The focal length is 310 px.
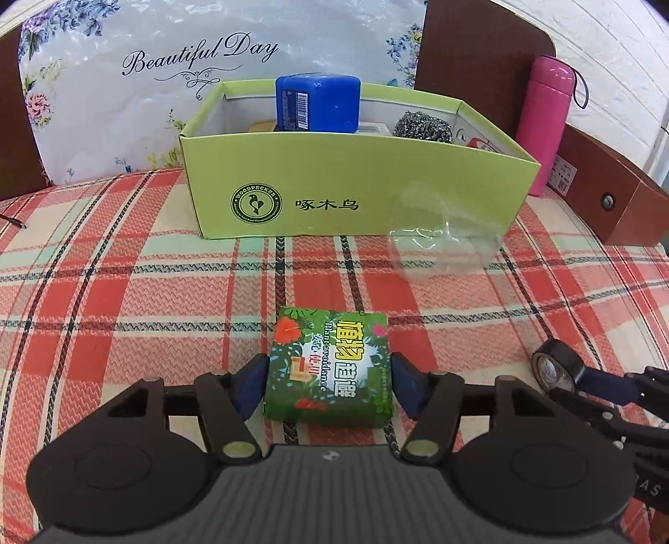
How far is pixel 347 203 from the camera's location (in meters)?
0.220

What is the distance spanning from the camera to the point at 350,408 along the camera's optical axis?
123 mm

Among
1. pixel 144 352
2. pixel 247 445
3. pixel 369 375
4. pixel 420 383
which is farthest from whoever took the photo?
pixel 144 352

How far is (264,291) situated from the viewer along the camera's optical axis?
201mm

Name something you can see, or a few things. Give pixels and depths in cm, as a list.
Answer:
- lime-green open cardboard box (359, 196): 21.6 cm
- small green cardboard packet (330, 366): 13.3 cm
- red plaid cloth (125, 301): 18.0 cm

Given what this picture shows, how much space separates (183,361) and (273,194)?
12.4 centimetres

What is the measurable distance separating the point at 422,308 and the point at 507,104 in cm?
32.7

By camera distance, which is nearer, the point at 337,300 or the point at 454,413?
the point at 454,413

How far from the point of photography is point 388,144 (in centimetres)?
18.4

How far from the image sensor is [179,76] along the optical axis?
24.8 centimetres

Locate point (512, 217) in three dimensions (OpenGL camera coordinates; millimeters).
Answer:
(169, 60, -248)

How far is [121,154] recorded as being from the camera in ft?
0.961

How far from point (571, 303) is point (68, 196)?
55.7cm

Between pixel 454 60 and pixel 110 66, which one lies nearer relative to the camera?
pixel 110 66

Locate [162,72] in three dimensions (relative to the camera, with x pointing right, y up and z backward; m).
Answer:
(-0.178, 0.223, -0.238)

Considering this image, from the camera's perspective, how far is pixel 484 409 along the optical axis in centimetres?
8.6

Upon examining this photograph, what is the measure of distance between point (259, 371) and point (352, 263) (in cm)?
12.6

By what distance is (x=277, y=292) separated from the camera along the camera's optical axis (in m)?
0.202
